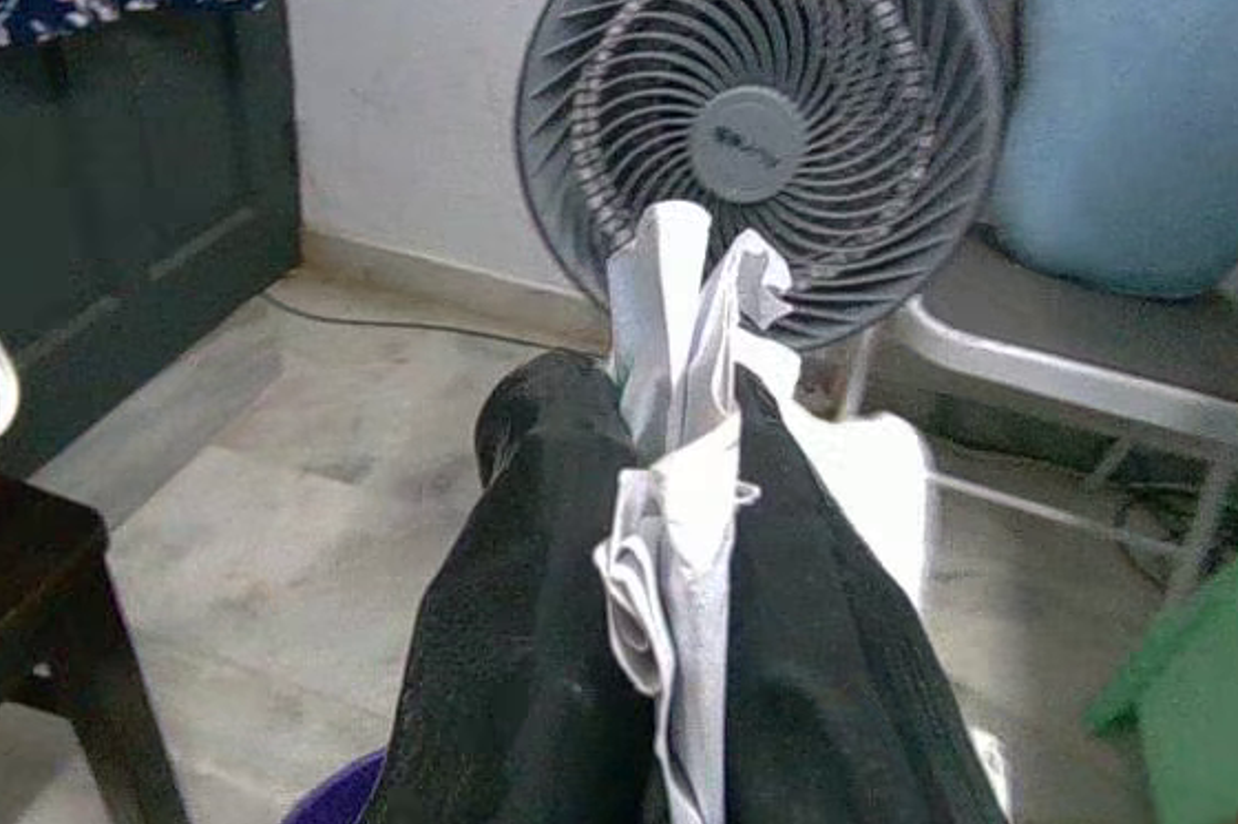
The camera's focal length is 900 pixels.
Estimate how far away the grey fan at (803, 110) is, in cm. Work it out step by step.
Real size ≈ 24.6 cm
Opposite edges: (529, 44), (993, 156)
Size in the image = sqrt((993 - 529)^2 + (156 - 44)^2) = 477 px
Depth = focal length * real size / size in the image = 900 * 24.6 / 477 = 46.4 cm
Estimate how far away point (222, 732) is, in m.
0.875
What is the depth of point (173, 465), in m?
1.150
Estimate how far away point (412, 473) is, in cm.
116.8
